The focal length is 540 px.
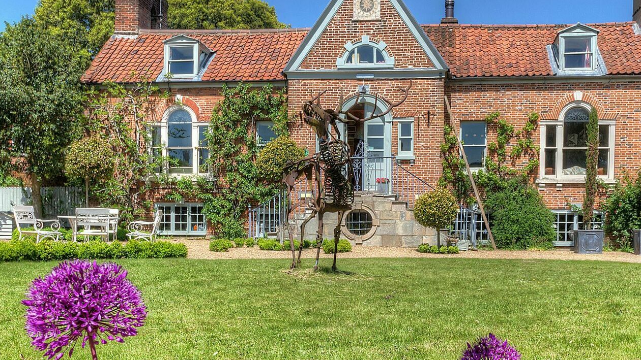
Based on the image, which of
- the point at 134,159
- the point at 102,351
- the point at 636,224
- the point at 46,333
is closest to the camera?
the point at 46,333

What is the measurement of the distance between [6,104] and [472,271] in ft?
49.0

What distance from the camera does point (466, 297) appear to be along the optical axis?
701 cm

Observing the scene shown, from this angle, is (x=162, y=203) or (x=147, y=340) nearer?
(x=147, y=340)

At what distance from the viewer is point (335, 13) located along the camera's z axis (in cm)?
1694

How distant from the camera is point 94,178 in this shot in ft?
57.2

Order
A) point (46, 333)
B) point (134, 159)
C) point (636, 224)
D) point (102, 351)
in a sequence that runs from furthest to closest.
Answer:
point (134, 159) > point (636, 224) > point (102, 351) > point (46, 333)

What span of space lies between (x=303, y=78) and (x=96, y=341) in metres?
16.0

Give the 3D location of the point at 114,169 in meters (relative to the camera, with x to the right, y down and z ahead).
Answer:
(-6.49, -0.31, 17.88)

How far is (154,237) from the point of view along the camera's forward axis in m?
15.8

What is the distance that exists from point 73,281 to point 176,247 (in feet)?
37.9

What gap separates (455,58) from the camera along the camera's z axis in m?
17.5

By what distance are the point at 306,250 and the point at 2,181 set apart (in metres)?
11.5

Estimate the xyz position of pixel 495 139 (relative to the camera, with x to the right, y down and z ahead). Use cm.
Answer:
(551, -126, 1656)

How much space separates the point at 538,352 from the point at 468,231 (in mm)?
12130

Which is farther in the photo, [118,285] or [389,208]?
[389,208]

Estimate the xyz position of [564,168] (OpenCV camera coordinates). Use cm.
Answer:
(774, -38, 1646)

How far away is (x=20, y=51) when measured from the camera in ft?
59.6

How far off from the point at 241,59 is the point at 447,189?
28.4ft

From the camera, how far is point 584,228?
15788mm

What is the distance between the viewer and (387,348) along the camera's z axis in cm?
462

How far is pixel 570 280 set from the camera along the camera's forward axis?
8557 mm
